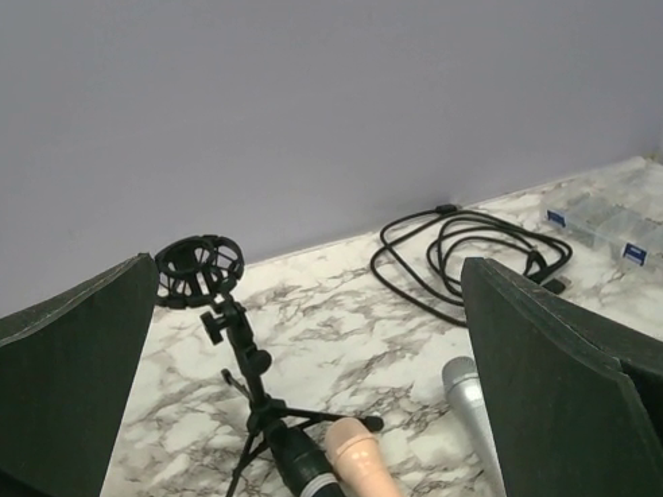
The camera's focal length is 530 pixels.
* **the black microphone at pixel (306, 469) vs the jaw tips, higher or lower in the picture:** Lower
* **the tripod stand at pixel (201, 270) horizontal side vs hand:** Left
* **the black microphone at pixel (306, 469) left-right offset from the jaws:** Left: 19 mm
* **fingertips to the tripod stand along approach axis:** 189 mm
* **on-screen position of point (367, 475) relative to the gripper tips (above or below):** Below
